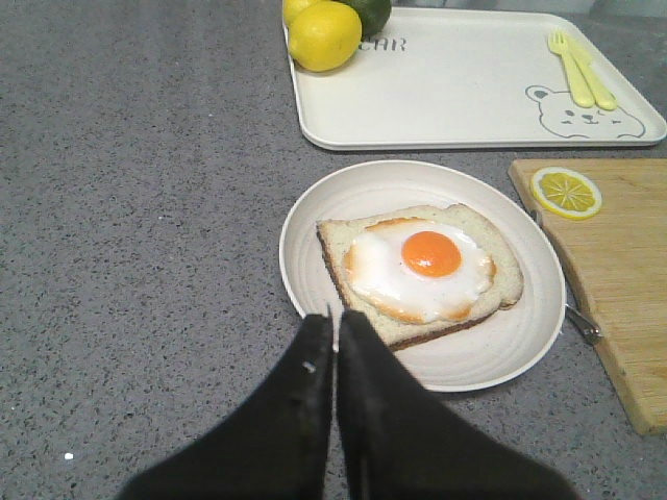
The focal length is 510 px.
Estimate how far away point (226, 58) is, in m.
0.546
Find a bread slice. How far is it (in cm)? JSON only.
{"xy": [337, 234], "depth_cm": 37.2}
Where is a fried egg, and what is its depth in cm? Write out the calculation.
Position in the image: (420, 270)
Opposite edges: (346, 255), (487, 287)
Size in the image = sqrt((487 - 346)^2 + (287 - 255)^2) = 145 px
True size: about 9.9 cm
Depth = focal length * true size / size in the image = 510 * 9.9 / 145 = 34.8 cm
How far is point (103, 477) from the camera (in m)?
0.268
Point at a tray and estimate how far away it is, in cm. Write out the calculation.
Position in the image: (448, 77)
Opposite edges: (293, 80), (621, 75)
Size in the image = sqrt((621 - 293)^2 + (80 - 75)^2) = 328 px
True size: about 37.2 cm
Depth = focal length * true size / size in the image = 510 * 37.2 / 328 = 57.8 cm
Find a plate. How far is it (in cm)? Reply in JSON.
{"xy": [480, 356], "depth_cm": 33.5}
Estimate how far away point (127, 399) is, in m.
0.296
